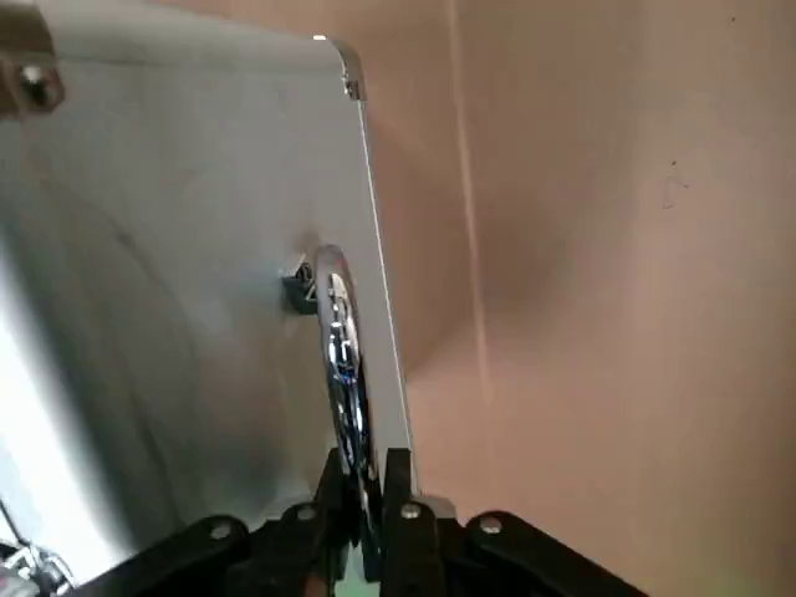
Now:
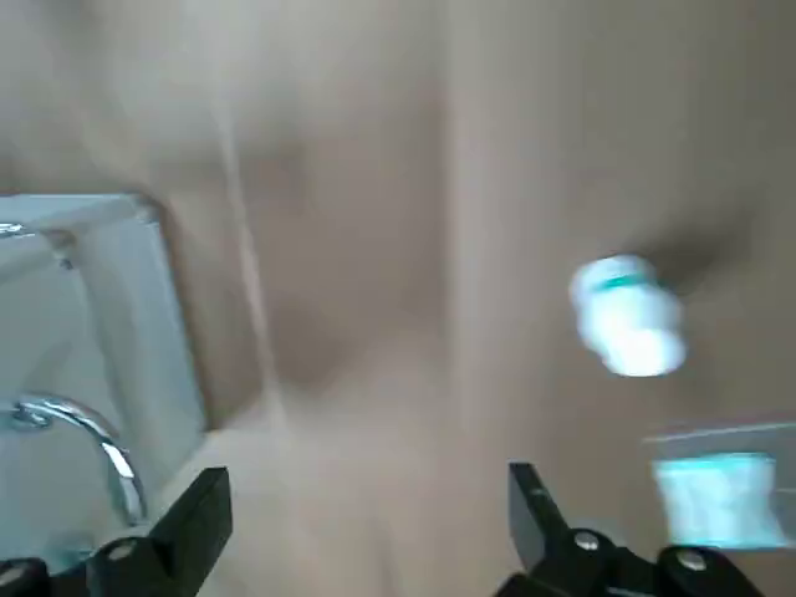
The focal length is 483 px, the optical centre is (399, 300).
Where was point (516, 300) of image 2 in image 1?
out of view
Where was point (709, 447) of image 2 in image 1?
out of view
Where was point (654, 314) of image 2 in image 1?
out of view
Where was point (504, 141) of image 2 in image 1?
out of view
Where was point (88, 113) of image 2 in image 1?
out of view
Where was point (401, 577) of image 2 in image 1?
[624, 533]
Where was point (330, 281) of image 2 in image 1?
[573, 161]
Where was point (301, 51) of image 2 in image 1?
out of view
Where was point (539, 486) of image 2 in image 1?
on the gripper
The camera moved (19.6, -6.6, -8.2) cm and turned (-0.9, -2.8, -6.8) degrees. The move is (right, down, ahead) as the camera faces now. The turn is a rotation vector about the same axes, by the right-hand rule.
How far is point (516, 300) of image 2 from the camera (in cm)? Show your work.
Same point in image 1: out of view, so can't triangulate
Depth by eye ≈ 35.7 cm
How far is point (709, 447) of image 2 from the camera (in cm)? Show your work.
Same point in image 1: out of view, so can't triangulate
Depth by eye ≈ 36.5 cm
